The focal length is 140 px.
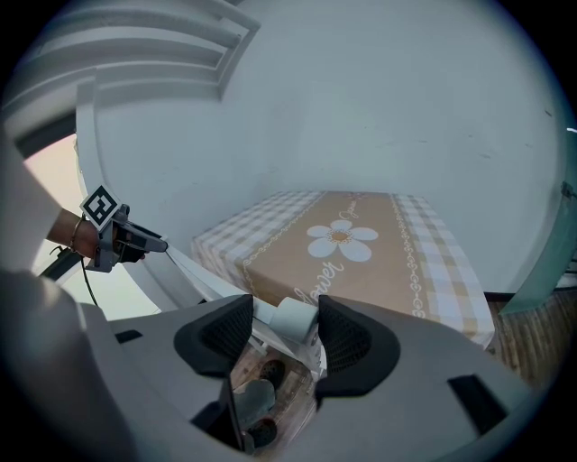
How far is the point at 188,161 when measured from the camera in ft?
2.477

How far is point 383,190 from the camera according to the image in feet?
2.010

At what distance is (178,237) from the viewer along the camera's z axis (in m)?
0.760

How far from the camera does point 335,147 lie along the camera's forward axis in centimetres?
64.3

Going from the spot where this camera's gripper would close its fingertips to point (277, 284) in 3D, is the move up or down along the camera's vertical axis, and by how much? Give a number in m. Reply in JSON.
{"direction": "down", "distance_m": 0.050}

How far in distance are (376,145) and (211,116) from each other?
1155mm

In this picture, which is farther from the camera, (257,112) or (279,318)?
(257,112)

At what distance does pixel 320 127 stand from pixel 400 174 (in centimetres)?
48.0

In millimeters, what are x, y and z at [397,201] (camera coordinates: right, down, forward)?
(434, -104, 453)

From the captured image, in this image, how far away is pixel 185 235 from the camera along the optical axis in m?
0.803

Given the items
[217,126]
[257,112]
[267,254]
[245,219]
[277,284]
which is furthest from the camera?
[217,126]

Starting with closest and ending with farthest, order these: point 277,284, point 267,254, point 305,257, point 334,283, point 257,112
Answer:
point 334,283
point 277,284
point 305,257
point 267,254
point 257,112

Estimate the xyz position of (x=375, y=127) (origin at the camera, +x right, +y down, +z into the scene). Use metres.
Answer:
(0.420, -0.480, 0.500)

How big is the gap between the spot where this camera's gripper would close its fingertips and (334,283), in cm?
13.4

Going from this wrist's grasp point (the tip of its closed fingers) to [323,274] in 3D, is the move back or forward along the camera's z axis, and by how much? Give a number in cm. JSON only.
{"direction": "forward", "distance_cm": 12.1}

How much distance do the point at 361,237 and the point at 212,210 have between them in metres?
1.011

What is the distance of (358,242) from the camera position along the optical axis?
287 mm

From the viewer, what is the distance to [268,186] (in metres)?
0.989

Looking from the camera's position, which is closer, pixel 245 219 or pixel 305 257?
pixel 305 257

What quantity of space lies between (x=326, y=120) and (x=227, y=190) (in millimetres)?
871

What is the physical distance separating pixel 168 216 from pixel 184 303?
2.115 ft

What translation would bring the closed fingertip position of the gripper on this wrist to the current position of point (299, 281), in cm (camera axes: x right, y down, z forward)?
(2.7, 3.8, 11.7)

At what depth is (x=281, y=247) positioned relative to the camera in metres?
0.319

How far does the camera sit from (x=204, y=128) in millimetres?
784

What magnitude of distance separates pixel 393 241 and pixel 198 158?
1.152m

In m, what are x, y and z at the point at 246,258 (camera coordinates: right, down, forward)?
(-0.095, 0.070, 0.302)
